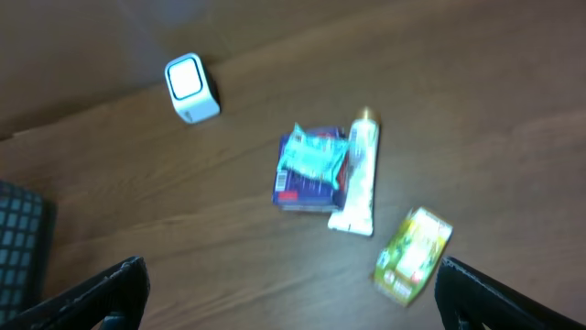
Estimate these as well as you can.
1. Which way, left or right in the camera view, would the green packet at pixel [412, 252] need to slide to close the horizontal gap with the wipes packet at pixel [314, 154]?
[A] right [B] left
B
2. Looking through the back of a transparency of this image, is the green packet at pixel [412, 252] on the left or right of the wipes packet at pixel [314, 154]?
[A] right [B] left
B
